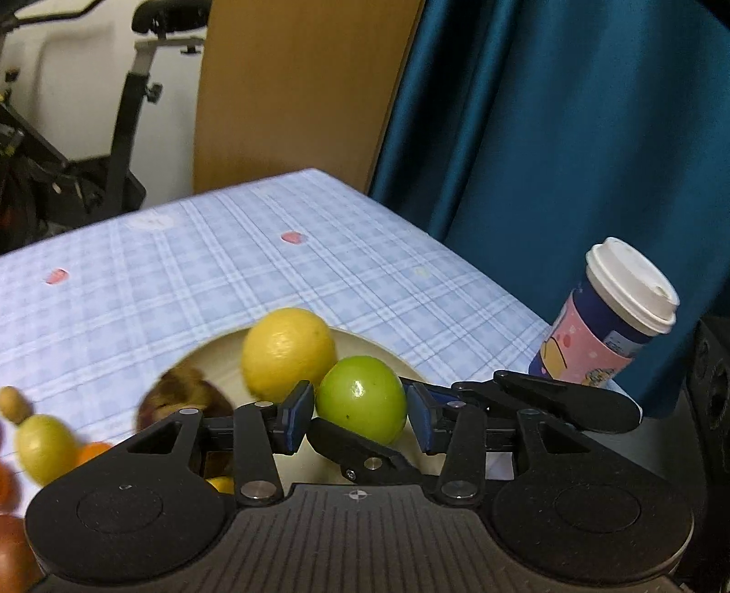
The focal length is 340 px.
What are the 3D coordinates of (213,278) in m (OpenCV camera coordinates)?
(-0.131, -0.025, 0.289)

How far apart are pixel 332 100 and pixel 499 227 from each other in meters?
0.318

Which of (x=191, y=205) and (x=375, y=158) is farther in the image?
(x=375, y=158)

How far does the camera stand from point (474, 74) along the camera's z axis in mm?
391

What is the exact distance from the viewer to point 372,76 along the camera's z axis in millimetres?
445

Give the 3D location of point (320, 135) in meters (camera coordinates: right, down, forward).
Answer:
(-0.061, -0.277, 0.502)

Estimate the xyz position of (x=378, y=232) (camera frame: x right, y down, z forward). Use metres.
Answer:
(0.024, -0.092, 0.417)

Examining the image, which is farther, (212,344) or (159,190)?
(159,190)

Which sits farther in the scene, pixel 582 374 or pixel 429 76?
pixel 429 76

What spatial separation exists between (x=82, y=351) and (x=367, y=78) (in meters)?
0.514

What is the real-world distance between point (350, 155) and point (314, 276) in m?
0.314

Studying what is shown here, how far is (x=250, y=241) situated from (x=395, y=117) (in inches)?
13.27

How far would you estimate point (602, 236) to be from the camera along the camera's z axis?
313mm

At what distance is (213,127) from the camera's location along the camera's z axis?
0.447 metres

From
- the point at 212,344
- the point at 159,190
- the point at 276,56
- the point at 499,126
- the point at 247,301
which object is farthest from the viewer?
the point at 159,190

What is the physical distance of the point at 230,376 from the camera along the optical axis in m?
0.208

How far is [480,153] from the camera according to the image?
407mm

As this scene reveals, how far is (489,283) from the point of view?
1.290 feet

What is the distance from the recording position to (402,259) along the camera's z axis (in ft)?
1.258

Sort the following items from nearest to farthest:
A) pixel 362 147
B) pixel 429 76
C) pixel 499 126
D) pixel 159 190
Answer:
pixel 499 126, pixel 429 76, pixel 362 147, pixel 159 190

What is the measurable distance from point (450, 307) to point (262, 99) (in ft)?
1.342

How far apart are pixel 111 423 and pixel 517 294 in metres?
0.459

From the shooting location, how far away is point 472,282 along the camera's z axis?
1.258ft
